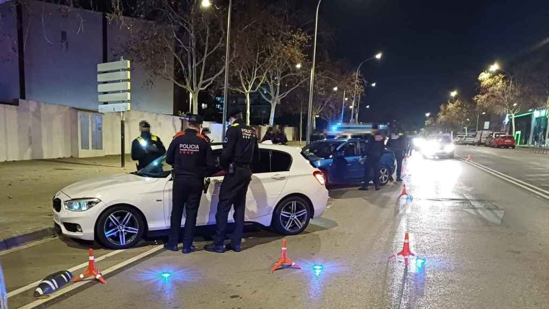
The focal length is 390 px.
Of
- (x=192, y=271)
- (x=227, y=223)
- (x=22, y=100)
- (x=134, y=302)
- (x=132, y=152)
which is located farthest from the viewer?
(x=22, y=100)

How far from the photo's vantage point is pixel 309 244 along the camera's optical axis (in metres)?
5.80

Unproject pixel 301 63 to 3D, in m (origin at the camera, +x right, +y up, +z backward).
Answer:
(1.89, 6.37, -27.27)

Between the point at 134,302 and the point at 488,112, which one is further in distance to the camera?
the point at 488,112

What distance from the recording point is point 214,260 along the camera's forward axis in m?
5.03

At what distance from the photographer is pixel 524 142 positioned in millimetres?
53188

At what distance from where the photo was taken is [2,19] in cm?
1472

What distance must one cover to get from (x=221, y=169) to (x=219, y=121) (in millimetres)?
43912

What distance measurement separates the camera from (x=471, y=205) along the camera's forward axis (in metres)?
8.90

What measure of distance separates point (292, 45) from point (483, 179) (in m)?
14.5

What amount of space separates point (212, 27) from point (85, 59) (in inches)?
347

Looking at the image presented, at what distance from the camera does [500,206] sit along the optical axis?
8797 millimetres

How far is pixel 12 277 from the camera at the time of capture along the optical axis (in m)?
4.49

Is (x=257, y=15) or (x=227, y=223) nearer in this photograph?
(x=227, y=223)

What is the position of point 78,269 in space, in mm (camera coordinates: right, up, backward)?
(-2373, -1386, -4738)

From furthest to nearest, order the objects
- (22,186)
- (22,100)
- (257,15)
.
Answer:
(257,15)
(22,100)
(22,186)

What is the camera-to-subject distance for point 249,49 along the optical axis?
877 inches

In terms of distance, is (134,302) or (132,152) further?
(132,152)

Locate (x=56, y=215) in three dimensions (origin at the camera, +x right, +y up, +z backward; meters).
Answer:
(-3.07, -0.86, -5.50)

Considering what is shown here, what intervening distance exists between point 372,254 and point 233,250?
6.29 ft

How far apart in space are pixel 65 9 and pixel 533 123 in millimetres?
53565

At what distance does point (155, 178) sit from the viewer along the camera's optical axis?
5.67 m

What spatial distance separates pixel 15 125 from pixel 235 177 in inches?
523
